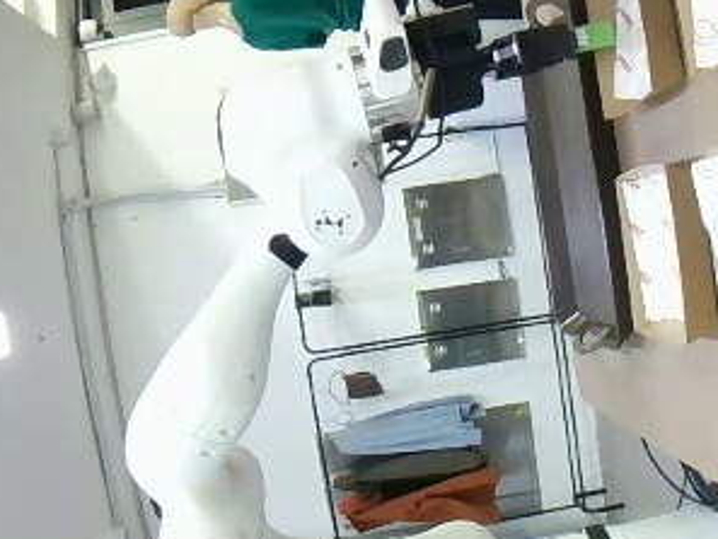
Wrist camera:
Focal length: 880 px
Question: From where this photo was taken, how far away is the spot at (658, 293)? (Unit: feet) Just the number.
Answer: 2.3

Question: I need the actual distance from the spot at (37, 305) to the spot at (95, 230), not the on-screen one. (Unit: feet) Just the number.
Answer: 2.6

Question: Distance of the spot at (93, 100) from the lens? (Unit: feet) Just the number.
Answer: 14.9

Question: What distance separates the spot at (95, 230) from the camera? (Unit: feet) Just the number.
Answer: 15.0

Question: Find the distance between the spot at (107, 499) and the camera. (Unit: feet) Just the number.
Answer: 13.9

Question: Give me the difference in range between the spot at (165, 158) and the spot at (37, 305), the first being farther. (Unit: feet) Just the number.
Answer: 2.3

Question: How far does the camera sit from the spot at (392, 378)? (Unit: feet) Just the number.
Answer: 14.3

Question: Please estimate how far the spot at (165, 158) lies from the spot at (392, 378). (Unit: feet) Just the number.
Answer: 5.4

